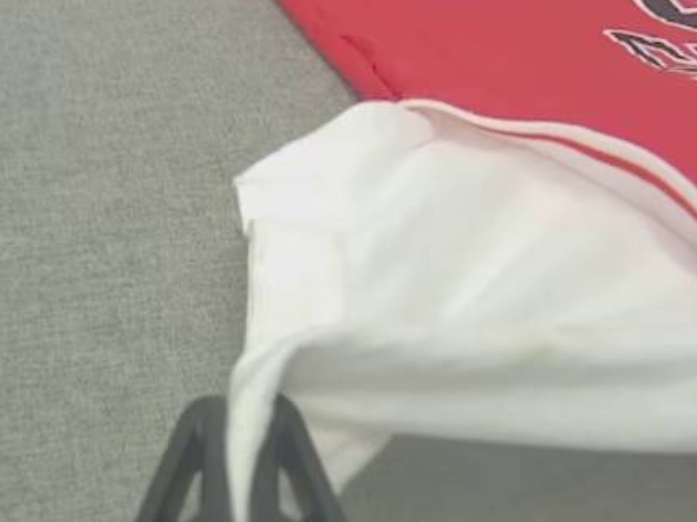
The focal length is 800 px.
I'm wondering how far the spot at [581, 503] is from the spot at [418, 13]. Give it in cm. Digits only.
19.3
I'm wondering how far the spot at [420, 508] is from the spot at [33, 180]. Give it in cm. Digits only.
13.3
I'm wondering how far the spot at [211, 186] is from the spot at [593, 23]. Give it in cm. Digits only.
17.0
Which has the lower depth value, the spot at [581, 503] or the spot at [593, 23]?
spot at [581, 503]
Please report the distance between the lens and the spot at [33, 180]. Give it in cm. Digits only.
21.1
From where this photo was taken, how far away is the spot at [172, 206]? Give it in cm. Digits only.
20.9
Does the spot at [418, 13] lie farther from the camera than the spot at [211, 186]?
yes
